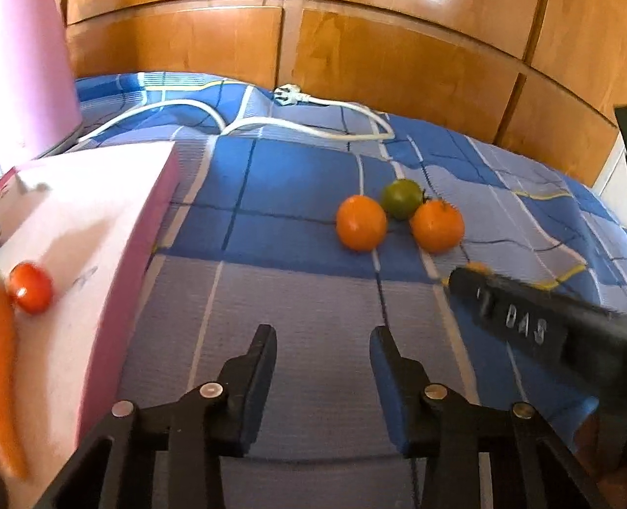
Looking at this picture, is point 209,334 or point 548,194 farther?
point 548,194

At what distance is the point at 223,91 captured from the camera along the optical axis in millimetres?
353

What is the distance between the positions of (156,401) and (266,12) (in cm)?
44.3

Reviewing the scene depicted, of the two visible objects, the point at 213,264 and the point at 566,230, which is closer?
the point at 213,264

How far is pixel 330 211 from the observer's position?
0.723 feet

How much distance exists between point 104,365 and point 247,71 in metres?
0.416

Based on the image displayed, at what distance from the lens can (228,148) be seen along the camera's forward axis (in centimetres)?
24.1

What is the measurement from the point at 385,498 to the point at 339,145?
0.285 metres

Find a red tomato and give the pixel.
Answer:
[30,288]

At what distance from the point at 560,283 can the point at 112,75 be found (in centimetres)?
61.7

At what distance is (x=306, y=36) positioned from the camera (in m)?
0.339

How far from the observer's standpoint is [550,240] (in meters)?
0.251

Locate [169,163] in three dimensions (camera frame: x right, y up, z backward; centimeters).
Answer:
(-10.0, 6.3, -18.4)

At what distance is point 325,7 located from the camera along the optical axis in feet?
1.014

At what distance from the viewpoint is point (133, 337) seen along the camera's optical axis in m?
0.123

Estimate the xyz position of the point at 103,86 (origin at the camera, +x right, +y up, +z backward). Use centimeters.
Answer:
(-32.3, 25.6, -32.1)

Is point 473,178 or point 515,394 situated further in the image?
point 473,178

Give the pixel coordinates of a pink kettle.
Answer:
(15, 64)

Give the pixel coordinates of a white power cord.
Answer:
[275, 123]

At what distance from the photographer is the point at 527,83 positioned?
0.362 meters

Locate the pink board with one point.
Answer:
(128, 226)
